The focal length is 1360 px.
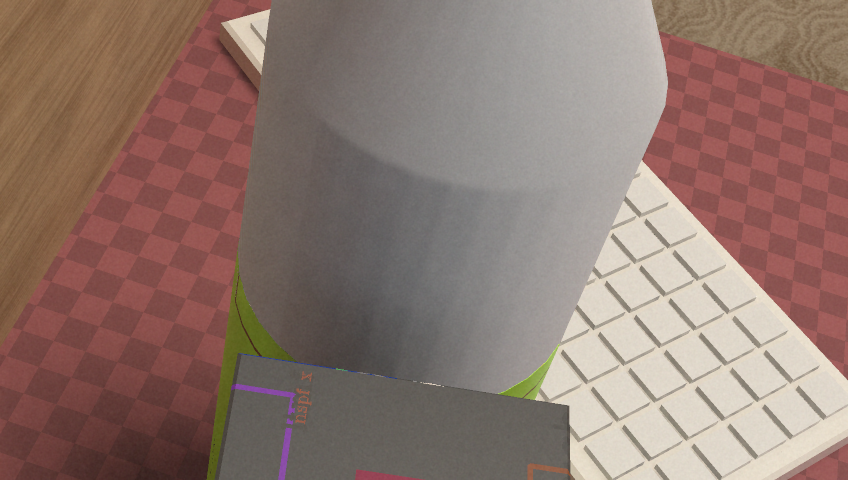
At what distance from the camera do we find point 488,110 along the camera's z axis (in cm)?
26.1

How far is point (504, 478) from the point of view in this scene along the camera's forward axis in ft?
0.878

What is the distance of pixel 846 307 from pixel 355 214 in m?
0.366

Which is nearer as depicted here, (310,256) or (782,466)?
(310,256)

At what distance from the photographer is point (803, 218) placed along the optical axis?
619 mm

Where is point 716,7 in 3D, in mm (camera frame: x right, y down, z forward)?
(206, -163, 956)

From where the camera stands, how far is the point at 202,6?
2.048 feet

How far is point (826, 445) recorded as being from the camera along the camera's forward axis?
0.521 metres

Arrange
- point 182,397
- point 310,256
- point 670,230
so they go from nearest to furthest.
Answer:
point 310,256 < point 182,397 < point 670,230

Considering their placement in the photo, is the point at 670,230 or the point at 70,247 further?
the point at 670,230

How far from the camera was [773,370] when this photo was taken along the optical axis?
53.5 centimetres

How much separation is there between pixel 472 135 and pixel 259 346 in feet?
0.332

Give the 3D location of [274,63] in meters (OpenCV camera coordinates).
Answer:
(-0.031, -0.037, 0.282)

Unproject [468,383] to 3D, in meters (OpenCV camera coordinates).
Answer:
(0.010, 0.034, 0.321)

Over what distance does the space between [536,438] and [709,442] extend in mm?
248

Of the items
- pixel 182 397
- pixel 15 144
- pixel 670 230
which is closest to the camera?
pixel 15 144

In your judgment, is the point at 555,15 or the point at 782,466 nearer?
the point at 555,15

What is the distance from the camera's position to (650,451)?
1.636 ft

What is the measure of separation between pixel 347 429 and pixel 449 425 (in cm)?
2.1

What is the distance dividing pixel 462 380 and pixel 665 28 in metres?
0.706

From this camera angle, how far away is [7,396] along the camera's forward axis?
48.2 centimetres

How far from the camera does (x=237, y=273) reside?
344mm

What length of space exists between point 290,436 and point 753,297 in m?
0.335
